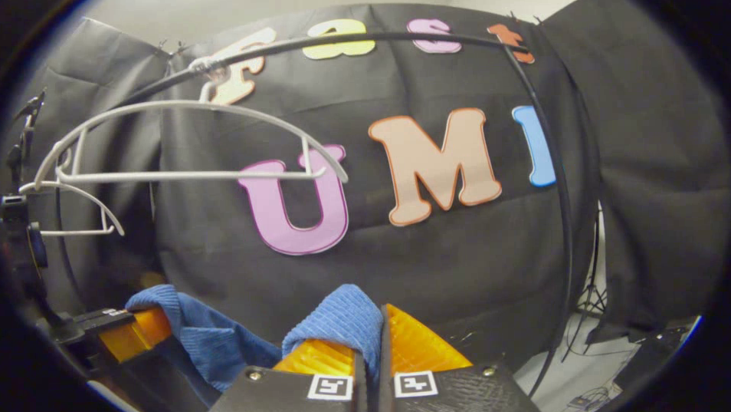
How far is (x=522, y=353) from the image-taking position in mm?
624

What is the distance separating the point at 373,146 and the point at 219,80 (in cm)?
43.7

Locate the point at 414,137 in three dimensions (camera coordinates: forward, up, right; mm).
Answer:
(616, 205, 130)

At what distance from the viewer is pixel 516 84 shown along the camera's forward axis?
0.642 m

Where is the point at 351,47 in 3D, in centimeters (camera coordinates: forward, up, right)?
(63.9, 58.5, -4.8)

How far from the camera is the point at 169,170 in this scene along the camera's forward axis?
1.835ft

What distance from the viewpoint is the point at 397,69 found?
63.4cm

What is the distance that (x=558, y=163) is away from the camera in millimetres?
289

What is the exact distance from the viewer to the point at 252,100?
622mm

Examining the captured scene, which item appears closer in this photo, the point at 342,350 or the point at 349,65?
the point at 342,350

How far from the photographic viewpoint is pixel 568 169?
62.7cm

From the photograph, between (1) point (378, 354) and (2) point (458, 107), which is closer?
(1) point (378, 354)

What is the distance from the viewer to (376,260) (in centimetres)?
62.5

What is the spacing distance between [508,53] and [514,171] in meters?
0.434

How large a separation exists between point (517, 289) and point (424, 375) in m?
0.743

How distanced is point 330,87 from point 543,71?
87.4cm
